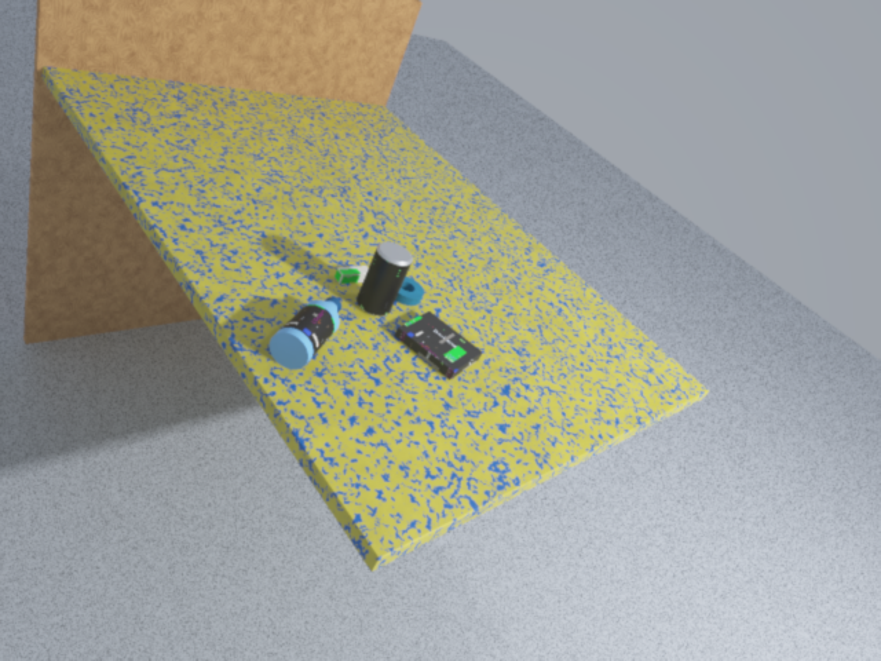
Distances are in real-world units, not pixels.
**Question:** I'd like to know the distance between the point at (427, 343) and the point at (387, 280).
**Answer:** 0.129 m

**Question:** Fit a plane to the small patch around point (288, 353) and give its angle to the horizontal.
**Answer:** 90 deg

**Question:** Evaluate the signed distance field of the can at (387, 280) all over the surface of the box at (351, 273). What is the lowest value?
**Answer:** 0.034 m

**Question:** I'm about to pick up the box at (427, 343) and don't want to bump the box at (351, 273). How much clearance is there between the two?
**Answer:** 0.130 m

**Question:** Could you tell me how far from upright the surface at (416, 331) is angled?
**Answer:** 89 deg

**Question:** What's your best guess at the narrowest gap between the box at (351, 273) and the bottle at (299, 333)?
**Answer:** 0.110 m

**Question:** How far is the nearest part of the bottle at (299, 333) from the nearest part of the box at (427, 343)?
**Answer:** 0.106 m

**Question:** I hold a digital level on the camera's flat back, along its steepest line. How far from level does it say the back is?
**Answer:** 57 deg

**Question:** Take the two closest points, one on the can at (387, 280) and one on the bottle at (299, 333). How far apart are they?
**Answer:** 0.070 m

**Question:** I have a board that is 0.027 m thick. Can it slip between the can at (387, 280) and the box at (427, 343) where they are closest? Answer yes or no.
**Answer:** yes

